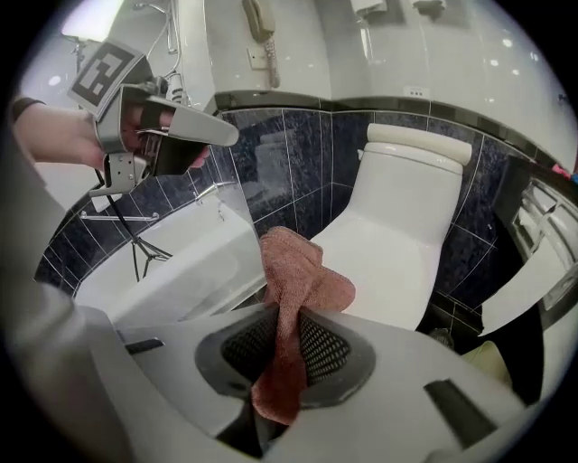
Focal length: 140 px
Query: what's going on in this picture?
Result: a gripper is holding a reddish cloth in a bathroom with a toilet, a bathtub and tiled walls, while a hand holds another gripper device on the left.
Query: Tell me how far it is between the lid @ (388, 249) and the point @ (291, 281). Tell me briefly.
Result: Roughly 39.7 cm in a straight line.
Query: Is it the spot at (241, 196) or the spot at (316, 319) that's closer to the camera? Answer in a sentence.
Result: The spot at (316, 319) is the nearer one.
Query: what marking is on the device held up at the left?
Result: it has a square black and white marker, like a blocky code.
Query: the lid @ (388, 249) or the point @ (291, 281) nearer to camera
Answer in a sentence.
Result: The closer one is the point @ (291, 281).
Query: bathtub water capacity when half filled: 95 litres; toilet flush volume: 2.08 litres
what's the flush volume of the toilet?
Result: 2.08 litres
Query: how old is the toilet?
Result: i can't tell its age from a photo.
